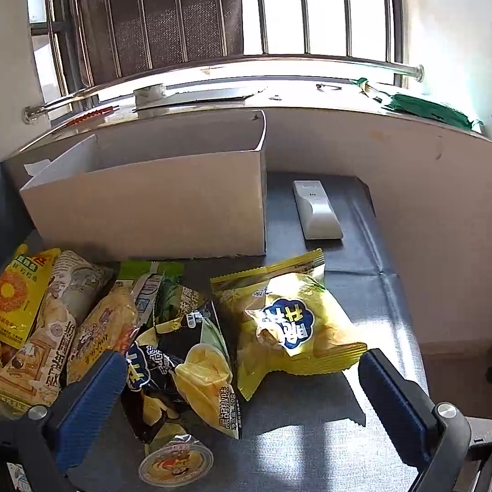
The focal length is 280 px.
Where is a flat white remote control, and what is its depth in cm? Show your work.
Position in the image: (316, 209)
Opposite edges: (298, 215), (332, 206)
Size in the image = sqrt((332 - 298)^2 + (215 - 206)^2) = 35 px
Physical size ≈ 4.3 cm
Distance from the camera = focal length * physical size / size in the image = 280 * 4.3 / 35 = 34.4 cm
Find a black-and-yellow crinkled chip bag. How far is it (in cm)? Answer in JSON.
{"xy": [177, 375], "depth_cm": 15.7}
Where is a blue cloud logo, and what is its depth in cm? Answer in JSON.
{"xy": [290, 321], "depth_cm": 19.9}
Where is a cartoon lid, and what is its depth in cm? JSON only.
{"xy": [175, 462], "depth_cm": 13.6}
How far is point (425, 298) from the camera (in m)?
0.619
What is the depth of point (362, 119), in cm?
38.8
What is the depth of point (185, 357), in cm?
17.0
